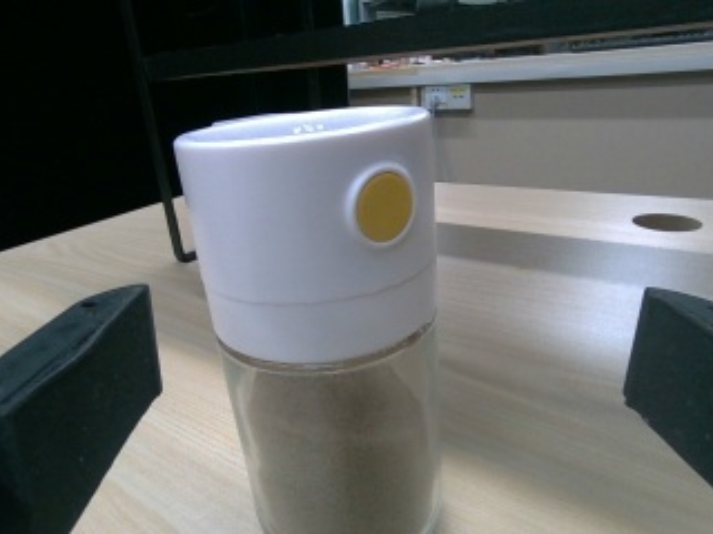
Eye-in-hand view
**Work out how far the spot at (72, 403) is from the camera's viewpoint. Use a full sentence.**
The estimated depth of the spot at (72, 403) from the camera is 2.6 inches.

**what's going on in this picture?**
a clear container of brownish powder with a white lid and a yellow button stands on a light wood table between two dark gripper fingers.

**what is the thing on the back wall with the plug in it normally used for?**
supplying electrical power

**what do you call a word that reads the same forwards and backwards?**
it's called a palindrome.

